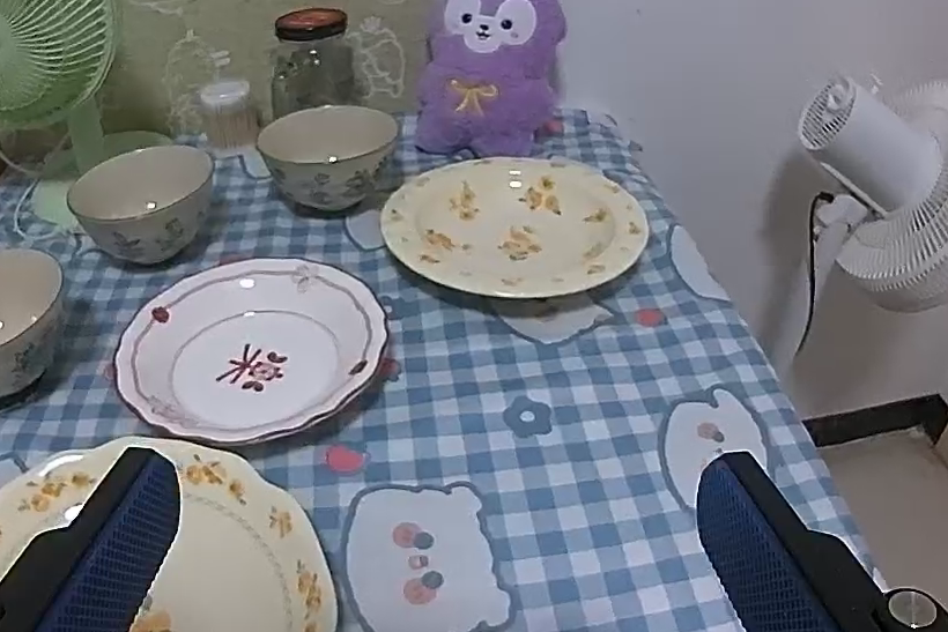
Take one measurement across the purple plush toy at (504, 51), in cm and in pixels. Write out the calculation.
Physical size ≈ 12.0 cm
Edge pixels: (430, 41), (551, 58)
Size in the image = √((551 - 430)² + (58 - 41)²) = 122 px
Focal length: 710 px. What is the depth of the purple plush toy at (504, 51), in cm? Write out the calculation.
Depth = focal length × physical size / size in the image = 710 × 12.0 / 122 = 69.8 cm
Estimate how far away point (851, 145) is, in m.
0.652
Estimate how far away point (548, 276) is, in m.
0.486
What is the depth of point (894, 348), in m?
1.127
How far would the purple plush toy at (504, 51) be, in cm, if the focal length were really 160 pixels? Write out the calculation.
Depth = focal length × physical size / size in the image = 160 × 12.0 / 122 = 15.7 cm
